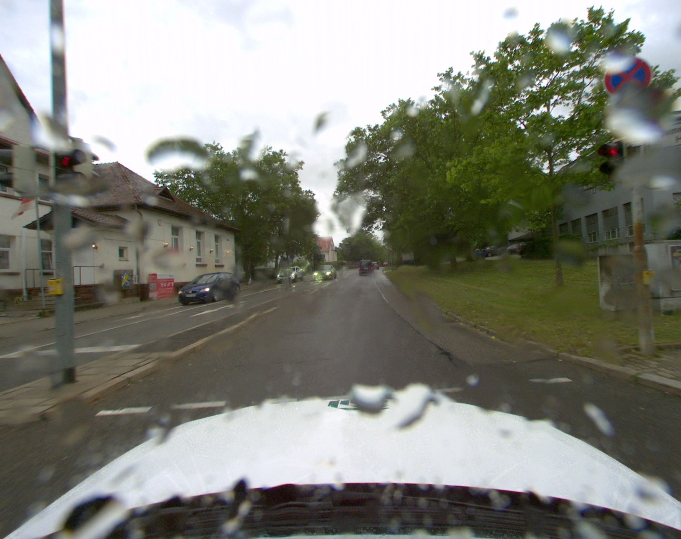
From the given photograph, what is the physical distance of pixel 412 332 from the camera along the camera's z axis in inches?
311

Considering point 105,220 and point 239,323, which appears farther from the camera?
point 105,220

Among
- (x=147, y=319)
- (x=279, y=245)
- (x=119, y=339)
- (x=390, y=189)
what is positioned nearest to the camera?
(x=119, y=339)

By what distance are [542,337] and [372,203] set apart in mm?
22766

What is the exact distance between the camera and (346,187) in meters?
28.3

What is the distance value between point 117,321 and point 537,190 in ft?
48.7

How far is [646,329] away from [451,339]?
3.03 metres

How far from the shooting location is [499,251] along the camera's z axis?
55236 millimetres

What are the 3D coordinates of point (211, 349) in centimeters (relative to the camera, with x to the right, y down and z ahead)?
(-231, 141, 665)

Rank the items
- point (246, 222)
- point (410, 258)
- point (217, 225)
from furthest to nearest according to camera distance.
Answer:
point (410, 258) > point (246, 222) > point (217, 225)

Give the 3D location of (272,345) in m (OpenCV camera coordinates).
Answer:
(-1.26, 1.37, 6.85)

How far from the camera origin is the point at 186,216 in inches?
972

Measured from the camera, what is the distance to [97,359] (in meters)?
5.92

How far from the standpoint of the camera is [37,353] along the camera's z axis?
7733 mm

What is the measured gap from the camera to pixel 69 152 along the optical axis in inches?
182

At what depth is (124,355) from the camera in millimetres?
6137

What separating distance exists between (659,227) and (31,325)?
28.6 m

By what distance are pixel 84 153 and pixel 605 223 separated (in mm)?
32447

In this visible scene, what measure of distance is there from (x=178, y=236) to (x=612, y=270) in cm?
2429

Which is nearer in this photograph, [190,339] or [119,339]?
[190,339]

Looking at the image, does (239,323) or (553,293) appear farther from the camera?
(553,293)

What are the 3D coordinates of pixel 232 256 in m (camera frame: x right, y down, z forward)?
(-9.60, -1.18, 33.02)

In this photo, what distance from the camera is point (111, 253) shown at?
1900 centimetres
